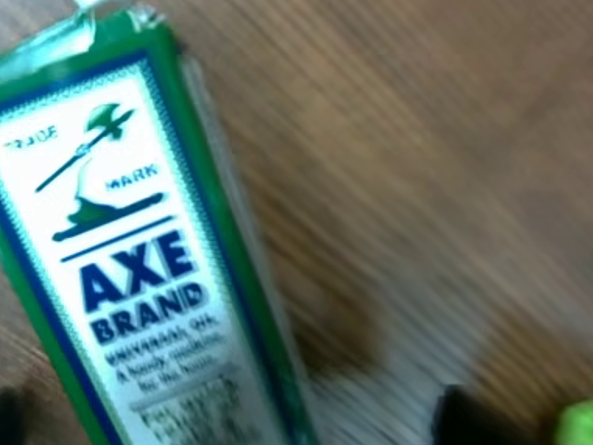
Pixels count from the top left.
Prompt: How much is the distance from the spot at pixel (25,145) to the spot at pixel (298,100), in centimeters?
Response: 4.9 centimeters.

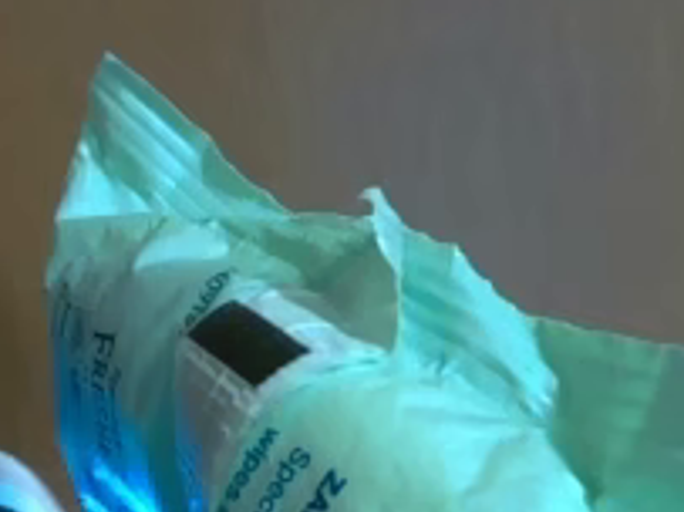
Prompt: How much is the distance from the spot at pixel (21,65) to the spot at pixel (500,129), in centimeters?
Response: 8.1 centimeters.

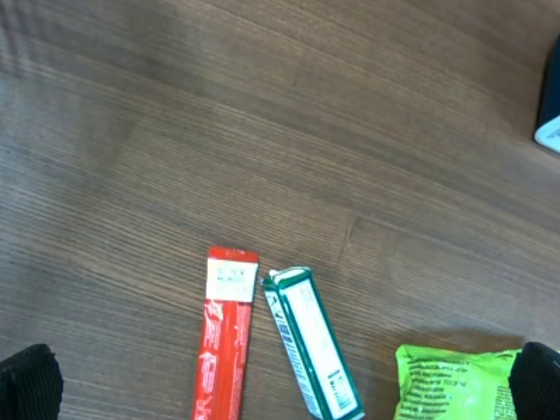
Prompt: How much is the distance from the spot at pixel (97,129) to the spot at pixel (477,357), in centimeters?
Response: 30.1 centimeters.

